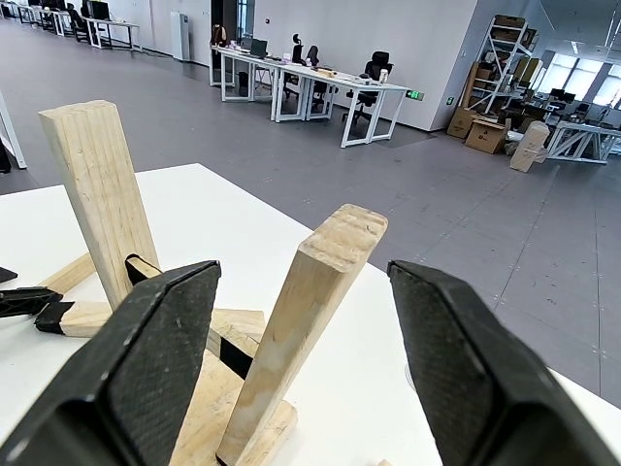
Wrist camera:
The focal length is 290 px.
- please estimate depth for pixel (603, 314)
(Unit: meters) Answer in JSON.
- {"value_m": 1.568}
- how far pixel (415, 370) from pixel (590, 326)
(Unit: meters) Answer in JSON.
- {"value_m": 1.999}
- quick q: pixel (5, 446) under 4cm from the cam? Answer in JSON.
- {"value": false}
